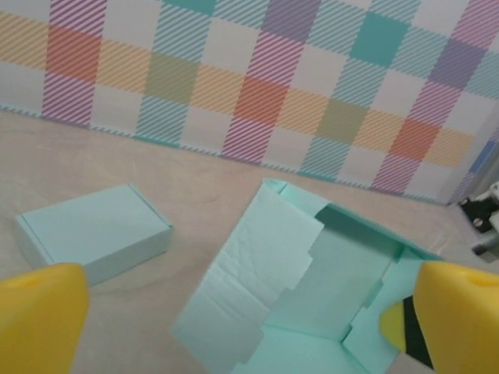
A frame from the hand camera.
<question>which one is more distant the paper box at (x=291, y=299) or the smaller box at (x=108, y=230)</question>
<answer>The smaller box lies farther out.</answer>
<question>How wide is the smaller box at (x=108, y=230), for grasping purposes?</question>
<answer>Best guess: 11.0 cm.</answer>
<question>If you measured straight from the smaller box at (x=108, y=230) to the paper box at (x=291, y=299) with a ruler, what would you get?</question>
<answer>Somewhere around 27.0 cm.</answer>
